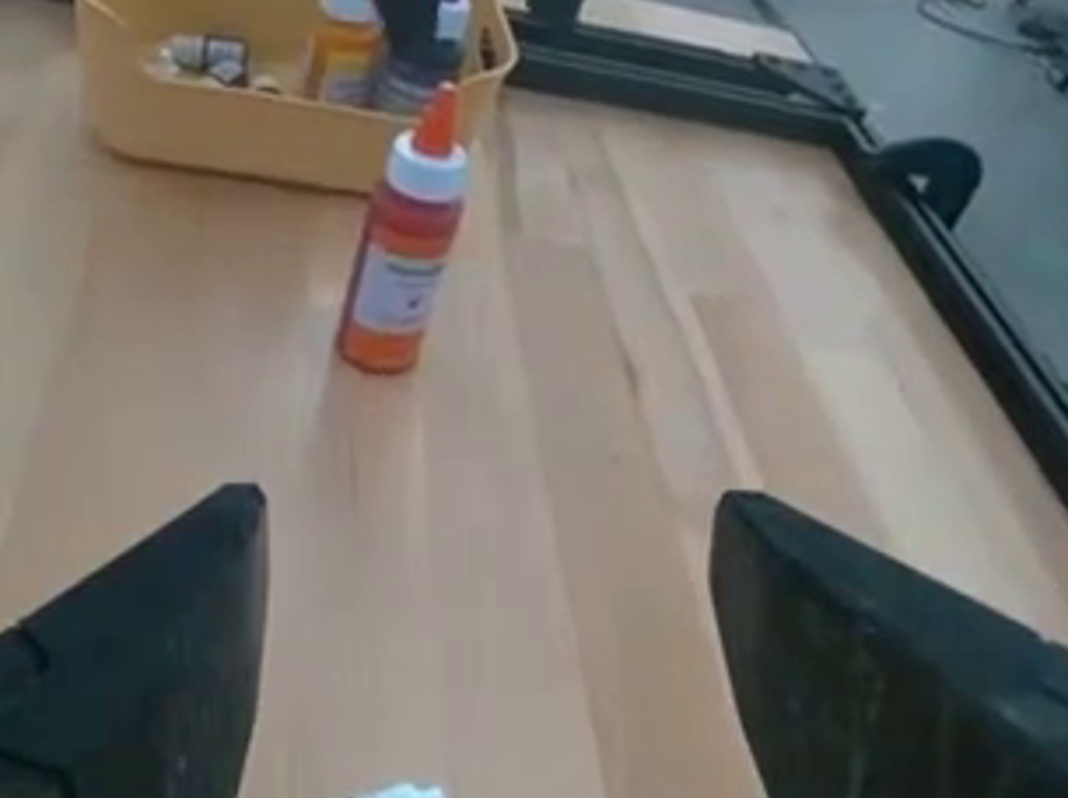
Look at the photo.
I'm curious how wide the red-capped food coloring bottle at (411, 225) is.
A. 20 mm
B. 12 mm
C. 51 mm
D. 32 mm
D.

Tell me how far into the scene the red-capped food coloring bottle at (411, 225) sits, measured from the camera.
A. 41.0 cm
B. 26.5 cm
A.

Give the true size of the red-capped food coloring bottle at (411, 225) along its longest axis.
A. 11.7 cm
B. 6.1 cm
A.

